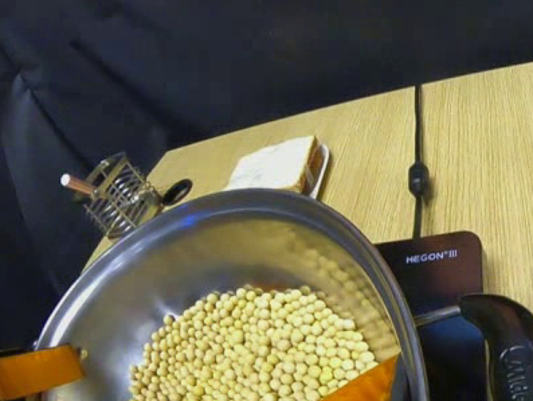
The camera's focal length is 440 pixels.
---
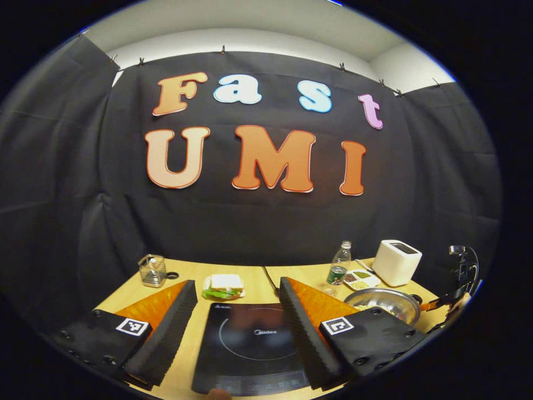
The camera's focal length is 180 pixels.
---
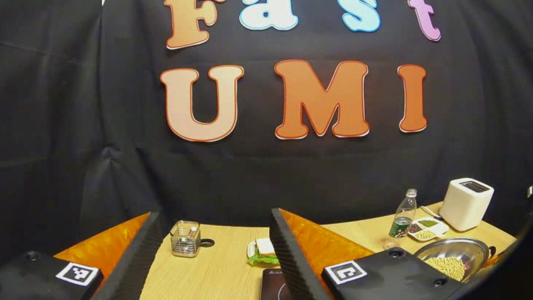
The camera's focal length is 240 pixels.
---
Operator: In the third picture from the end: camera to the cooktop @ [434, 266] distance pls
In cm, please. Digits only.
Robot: 23.6
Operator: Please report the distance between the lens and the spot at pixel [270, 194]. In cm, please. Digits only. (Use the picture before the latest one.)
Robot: 72.4
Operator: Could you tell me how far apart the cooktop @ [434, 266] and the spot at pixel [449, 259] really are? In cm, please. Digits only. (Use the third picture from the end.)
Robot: 1.0
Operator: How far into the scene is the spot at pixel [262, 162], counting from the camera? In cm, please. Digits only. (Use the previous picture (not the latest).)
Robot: 69.7
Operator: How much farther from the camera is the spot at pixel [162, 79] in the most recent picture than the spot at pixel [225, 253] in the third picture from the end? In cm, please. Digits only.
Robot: 47.1
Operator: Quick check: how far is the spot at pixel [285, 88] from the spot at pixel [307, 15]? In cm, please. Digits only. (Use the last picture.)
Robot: 32.5
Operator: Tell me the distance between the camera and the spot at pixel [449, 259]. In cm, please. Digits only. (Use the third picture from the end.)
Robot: 23.4
